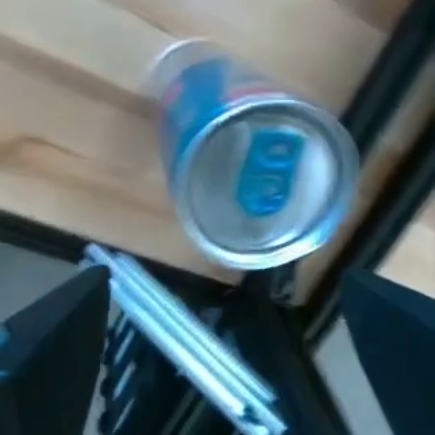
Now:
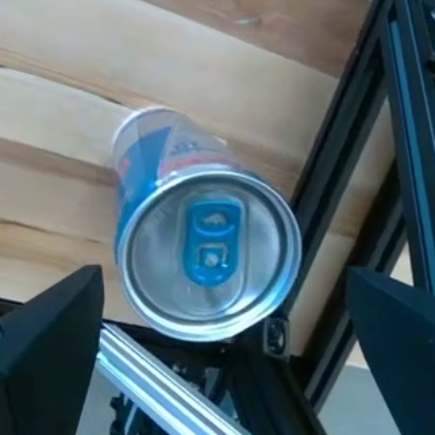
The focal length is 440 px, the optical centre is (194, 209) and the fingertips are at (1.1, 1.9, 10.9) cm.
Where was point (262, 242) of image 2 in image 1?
[317, 179]
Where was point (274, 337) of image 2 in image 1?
[281, 285]
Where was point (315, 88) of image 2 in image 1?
[359, 40]
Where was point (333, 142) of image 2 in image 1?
[371, 97]
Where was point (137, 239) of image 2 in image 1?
[199, 161]
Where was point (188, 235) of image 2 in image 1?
[248, 162]
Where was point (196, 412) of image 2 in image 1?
[207, 348]
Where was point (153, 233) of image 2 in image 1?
[213, 156]
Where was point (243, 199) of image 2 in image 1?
[307, 133]
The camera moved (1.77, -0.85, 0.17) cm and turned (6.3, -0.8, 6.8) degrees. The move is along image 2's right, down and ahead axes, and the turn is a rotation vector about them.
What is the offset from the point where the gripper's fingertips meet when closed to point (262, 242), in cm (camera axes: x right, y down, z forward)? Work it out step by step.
In image 1: (317, 179)
Lens distortion: small
With the camera's turn undone = (317, 179) rotated by (-6.3, 0.8, -6.8) degrees = (322, 213)
Disparity in x = 322 - 262 = 60 px
Pixels from centre = 322 - 194 = 128 px
Depth = (focal length * move right - pixels from centre * move ahead) / disparity = (440 * 1.77 - 128 * 0.17) / 60 = (778.8 - 21.76) / 60 = 757.04 / 60 = 12.6 cm
Right of the camera = (x - centre x) * depth / focal length = (262 - 194) * 12.6 / 440 = 1.9 cm
Down from the camera = (y - centre y) * depth / focal length = (242 - 209) * 12.6 / 440 = 0.9 cm
Offset = (right, down, depth) - fingertips = (1.9, 0.9, 12.6) - (1.1, 1.9, 10.9) = (0.8, -1.0, 1.7) cm
Between the fingers? no
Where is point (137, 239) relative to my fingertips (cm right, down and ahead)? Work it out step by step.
In image 1: (199, 161)
Lens distortion: small
With the camera's turn undone = (199, 161) rotated by (-6.3, 0.8, -6.8) degrees = (202, 209)
Disparity in x = 202 - 137 = 65 px
Pixels from centre = 202 - 194 = 8 px
Depth = (focal length * move right - pixels from centre * move ahead) / disparity = (440 * 1.77 - 8 * 0.17) / 65 = (778.8 - 1.36) / 65 = 777.44 / 65 = 12.0 cm
Right of the camera = (x - centre x) * depth / focal length = (137 - 194) * 12.0 / 440 = -1.6 cm
Down from the camera = (y - centre y) * depth / focal length = (239 - 209) * 12.0 / 440 = 0.8 cm
Offset = (right, down, depth) - fingertips = (-1.6, 0.8, 12.0) - (1.1, 1.9, 10.9) = (-2.7, -1.1, 1.1) cm
Between the fingers? maybe
